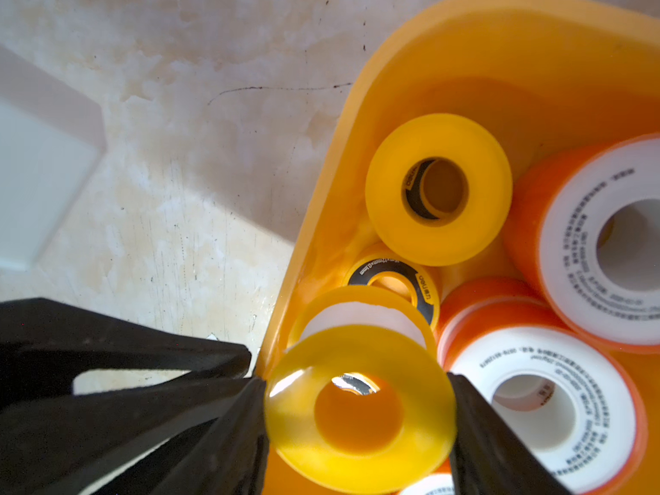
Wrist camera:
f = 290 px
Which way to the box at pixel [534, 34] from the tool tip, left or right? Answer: right
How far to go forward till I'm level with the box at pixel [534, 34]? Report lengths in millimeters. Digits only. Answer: 55
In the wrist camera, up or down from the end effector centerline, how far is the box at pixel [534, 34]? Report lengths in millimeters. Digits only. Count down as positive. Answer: -100
